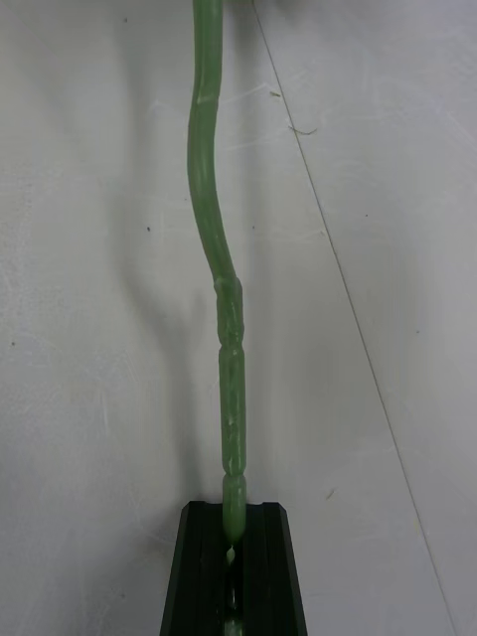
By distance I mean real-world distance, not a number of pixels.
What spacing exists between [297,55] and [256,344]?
0.075m

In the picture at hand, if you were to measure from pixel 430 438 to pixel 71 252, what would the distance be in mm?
116

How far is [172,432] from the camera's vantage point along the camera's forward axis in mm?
100

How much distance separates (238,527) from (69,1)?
5.00 inches

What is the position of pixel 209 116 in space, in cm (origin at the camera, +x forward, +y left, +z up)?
(9.5, 0.7, 4.9)

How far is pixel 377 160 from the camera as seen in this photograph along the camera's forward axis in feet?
0.352

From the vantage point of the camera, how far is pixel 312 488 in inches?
4.38

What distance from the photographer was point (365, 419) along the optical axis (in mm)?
114

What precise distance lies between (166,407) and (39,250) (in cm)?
4.8

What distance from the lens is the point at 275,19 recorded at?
9.7cm

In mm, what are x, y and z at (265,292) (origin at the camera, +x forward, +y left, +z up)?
(102, -8, 7)

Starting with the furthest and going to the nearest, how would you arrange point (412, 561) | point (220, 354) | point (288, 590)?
point (412, 561)
point (220, 354)
point (288, 590)

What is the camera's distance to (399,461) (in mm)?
118

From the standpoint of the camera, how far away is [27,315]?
0.088 m

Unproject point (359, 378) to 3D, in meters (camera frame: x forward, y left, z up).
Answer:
(0.112, -0.035, -0.017)

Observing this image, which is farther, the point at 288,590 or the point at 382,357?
the point at 382,357

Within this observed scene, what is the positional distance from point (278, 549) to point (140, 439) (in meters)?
0.042

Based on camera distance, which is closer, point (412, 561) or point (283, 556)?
point (283, 556)

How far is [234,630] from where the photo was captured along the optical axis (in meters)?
0.087

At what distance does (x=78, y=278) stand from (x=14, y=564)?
0.232 feet

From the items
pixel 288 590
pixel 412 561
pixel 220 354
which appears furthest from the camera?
pixel 412 561

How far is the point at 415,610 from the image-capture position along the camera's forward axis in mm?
125

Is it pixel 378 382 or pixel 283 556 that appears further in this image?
pixel 378 382
